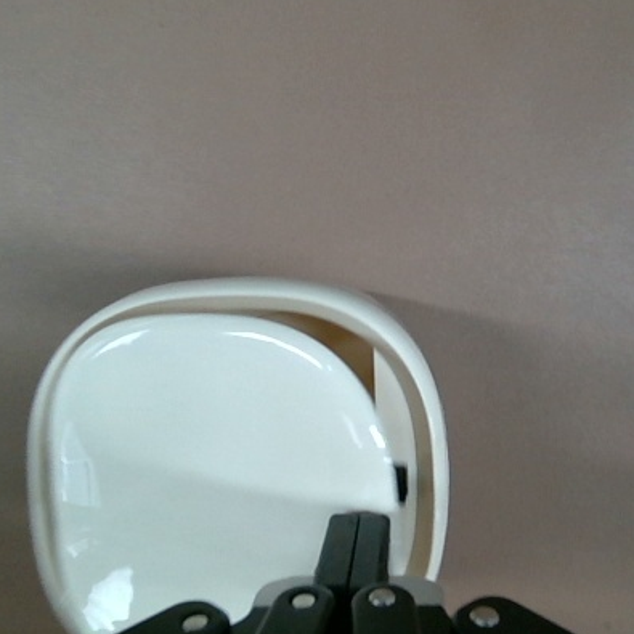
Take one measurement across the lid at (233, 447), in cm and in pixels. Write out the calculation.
Actual size ≈ 12.7 cm
Endpoints: (29, 479), (440, 416)
Apparent size = √((440 − 29)² + (479 − 416)²) = 416 px
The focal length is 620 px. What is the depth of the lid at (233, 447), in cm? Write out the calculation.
Depth = focal length × actual size ÷ apparent size = 620 × 12.7 ÷ 416 = 18.9 cm
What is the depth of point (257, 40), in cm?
30.1
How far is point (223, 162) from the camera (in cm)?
30.7
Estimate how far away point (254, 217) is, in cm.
31.0
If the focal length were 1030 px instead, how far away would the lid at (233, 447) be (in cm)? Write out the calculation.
Depth = focal length × actual size ÷ apparent size = 1030 × 12.7 ÷ 416 = 31.4 cm
